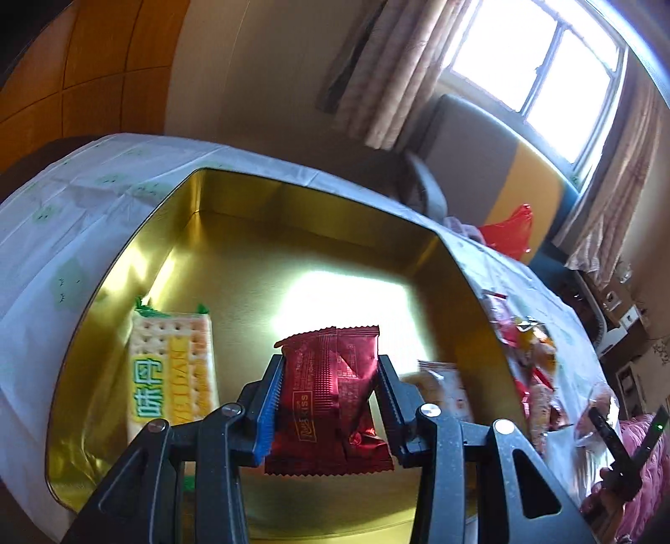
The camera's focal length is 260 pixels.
depth reading for the pale packet near (444, 389):
6.9 inches
measured depth of point (261, 200):
9.3 inches
distance between the open gold box near (235, 209) and the dark red foil snack packet near (331, 402):
8.6 inches
distance from camera to the dark red foil snack packet near (331, 402):
3.6 inches
far object the open gold box near (235, 209) vs point (145, 324):
the open gold box near (235, 209)
camera range to point (415, 103):
31.7 inches
